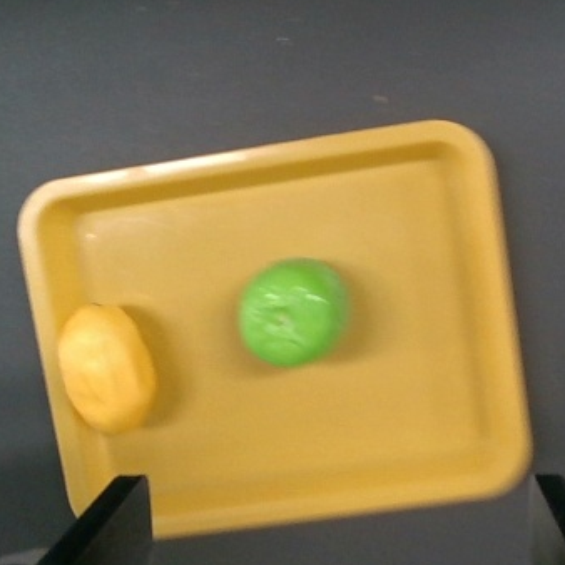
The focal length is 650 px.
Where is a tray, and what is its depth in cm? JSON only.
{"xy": [408, 418], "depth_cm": 47.6}
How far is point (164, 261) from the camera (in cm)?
47.1
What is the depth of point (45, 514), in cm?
49.0
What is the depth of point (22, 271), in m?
0.475
